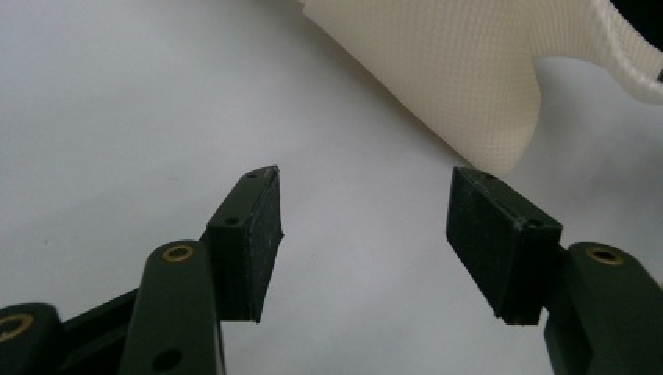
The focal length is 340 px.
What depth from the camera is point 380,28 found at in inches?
7.59

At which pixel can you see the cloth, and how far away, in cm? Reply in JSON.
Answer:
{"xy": [469, 86], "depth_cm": 19.9}

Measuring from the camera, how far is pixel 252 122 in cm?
20.1

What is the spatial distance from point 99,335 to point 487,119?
215 millimetres

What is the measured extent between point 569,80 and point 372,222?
0.28m

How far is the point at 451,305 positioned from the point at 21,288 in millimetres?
205

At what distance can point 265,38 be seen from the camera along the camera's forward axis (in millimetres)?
230

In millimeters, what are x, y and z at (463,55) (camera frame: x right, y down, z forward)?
(74, -74, 189)

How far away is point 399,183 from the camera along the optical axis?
0.713ft

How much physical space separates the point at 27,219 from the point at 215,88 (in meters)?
0.11

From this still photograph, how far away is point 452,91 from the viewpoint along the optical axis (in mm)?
203

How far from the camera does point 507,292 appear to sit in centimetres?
7.6

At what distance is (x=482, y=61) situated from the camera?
0.19m

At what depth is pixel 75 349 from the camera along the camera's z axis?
0.06m

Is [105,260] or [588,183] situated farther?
[588,183]

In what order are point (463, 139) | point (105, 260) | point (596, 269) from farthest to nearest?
point (463, 139)
point (105, 260)
point (596, 269)

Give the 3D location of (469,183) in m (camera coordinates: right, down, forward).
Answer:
(0.038, -0.001, 0.093)

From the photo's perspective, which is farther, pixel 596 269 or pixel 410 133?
pixel 410 133
